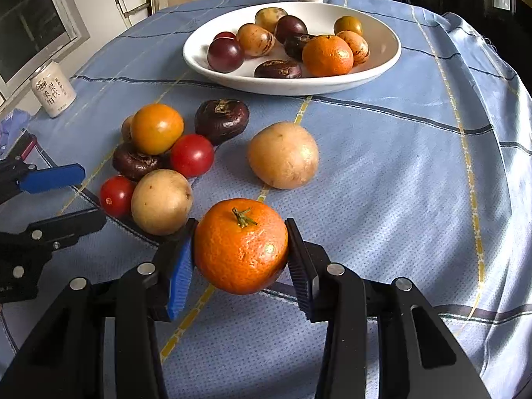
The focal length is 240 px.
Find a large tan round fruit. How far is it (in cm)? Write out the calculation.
Location: (282, 154)
Edge pixels: (255, 174), (313, 138)
Apparent size = √((313 - 255)² + (174 - 138)²) = 68 px
True size ≈ 4.3 cm
Depth = focal length · true size / apparent size = 240 · 4.3 / 68 = 15.2 cm
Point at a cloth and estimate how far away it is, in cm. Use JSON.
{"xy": [429, 187], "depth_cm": 13.0}
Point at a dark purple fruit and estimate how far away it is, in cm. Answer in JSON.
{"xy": [226, 55], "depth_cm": 22.4}
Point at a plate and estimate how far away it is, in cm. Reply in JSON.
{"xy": [318, 17], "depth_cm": 30.3}
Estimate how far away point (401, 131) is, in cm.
16.6
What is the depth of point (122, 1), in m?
1.125
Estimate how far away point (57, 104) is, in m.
0.298
